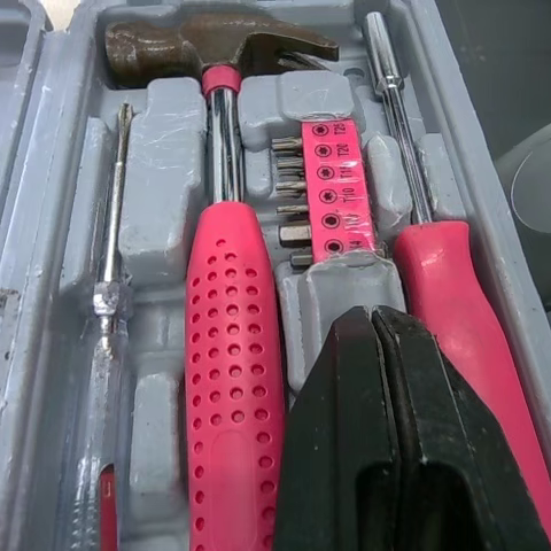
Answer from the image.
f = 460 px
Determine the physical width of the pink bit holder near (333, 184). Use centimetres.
1.6 centimetres
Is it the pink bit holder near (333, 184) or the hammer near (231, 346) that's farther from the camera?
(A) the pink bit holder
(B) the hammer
A
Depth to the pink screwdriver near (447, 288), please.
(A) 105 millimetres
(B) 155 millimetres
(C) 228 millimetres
A
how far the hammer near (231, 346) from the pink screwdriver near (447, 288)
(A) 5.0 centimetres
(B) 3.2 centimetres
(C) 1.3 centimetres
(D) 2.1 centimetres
A
